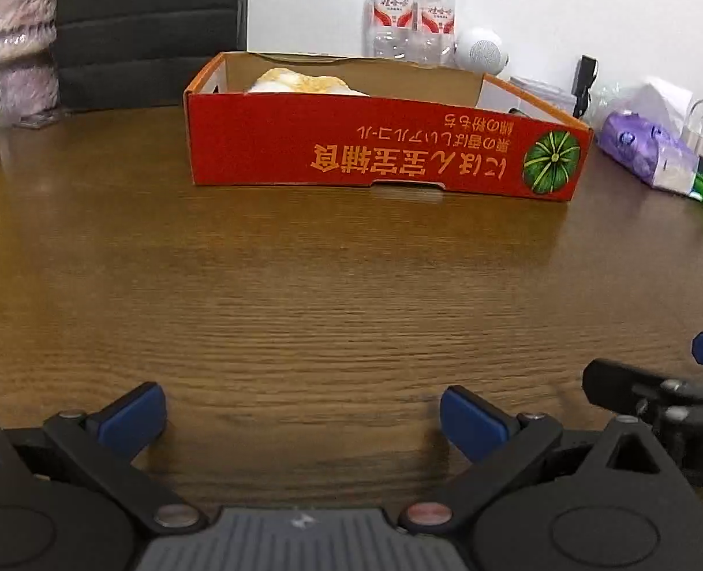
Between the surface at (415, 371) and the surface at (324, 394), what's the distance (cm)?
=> That's roughly 4.2 cm.
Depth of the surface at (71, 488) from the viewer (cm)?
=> Roughly 5.6 cm.
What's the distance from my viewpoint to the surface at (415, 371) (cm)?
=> Its depth is about 18.1 cm.
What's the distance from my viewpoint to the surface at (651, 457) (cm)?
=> Roughly 6.9 cm.
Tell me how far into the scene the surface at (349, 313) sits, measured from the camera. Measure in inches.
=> Close to 8.1 in.
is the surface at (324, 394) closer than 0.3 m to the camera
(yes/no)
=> yes
